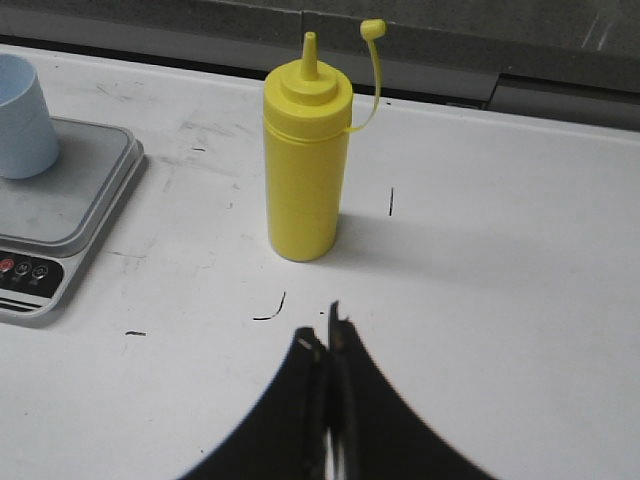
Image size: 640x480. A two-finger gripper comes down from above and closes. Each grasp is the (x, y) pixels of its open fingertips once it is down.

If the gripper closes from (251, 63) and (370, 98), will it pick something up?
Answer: Yes

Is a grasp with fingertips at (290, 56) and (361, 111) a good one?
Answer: Yes

